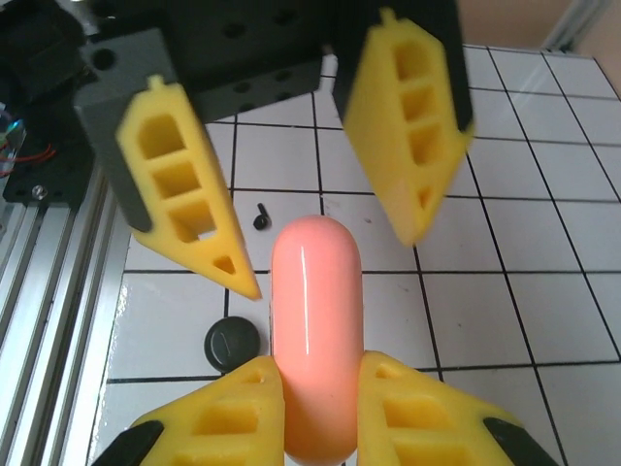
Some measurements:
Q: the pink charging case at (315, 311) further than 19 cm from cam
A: no
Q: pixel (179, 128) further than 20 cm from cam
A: no
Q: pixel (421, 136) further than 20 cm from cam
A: no
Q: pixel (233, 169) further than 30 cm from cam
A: yes
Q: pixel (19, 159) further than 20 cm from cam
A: yes
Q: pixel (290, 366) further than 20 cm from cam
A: no
